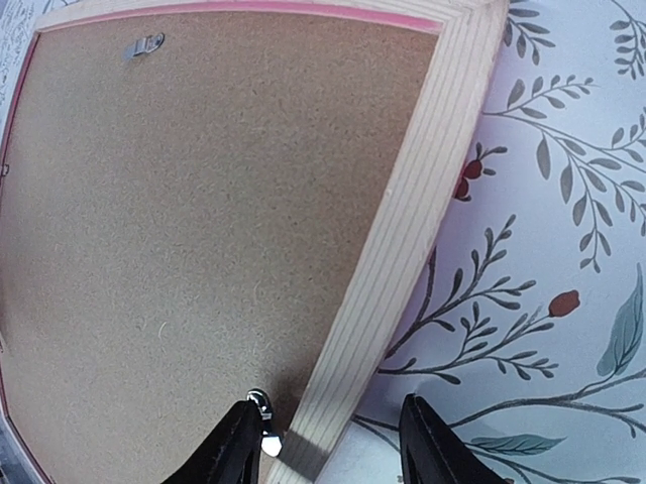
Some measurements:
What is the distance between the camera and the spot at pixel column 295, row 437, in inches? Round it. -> 4 in
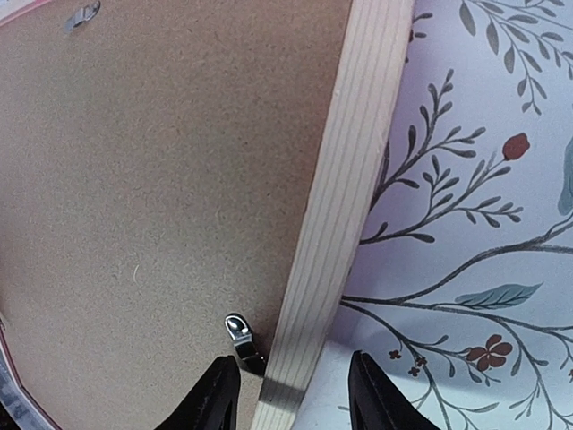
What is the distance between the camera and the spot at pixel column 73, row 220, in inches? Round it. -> 5 in
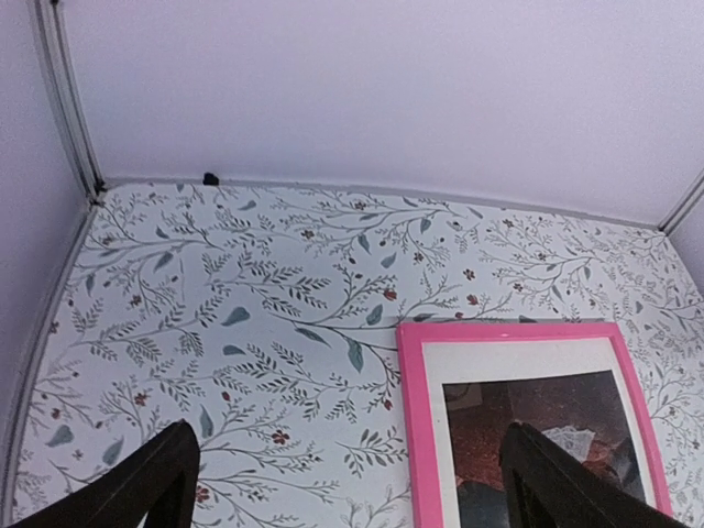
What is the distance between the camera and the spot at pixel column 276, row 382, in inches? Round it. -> 13 in
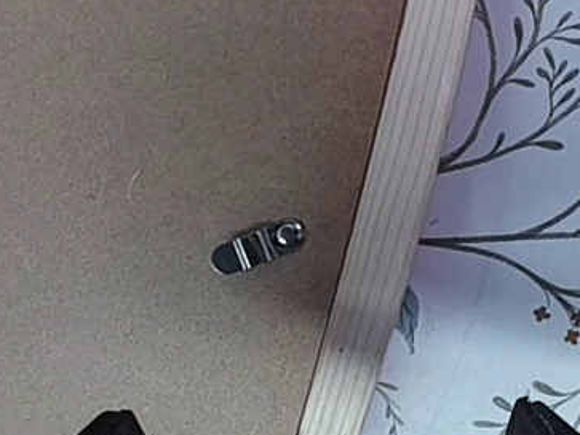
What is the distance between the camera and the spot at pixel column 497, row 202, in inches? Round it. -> 5 in
